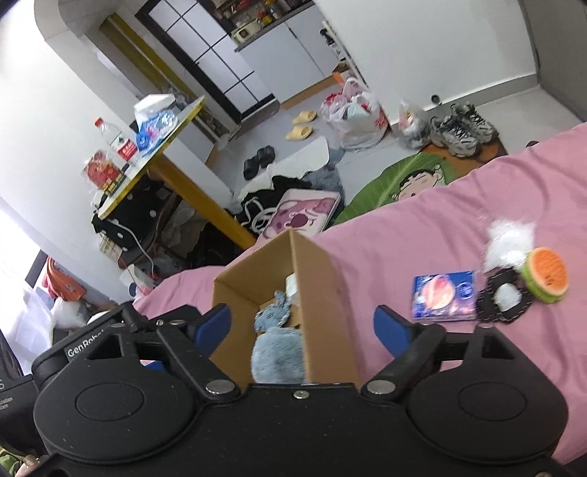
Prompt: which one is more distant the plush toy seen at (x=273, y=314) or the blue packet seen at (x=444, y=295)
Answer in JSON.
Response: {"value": "plush toy"}

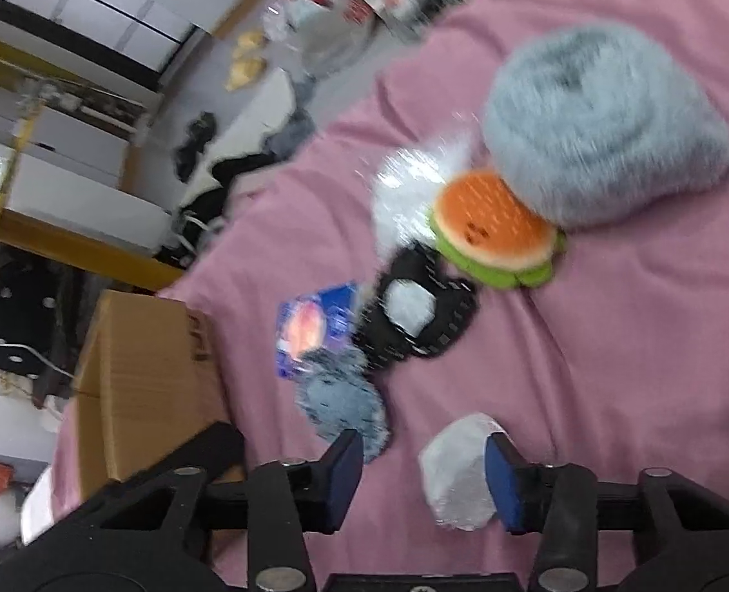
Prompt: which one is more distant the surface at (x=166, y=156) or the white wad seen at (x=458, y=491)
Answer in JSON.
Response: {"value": "surface at (x=166, y=156)"}

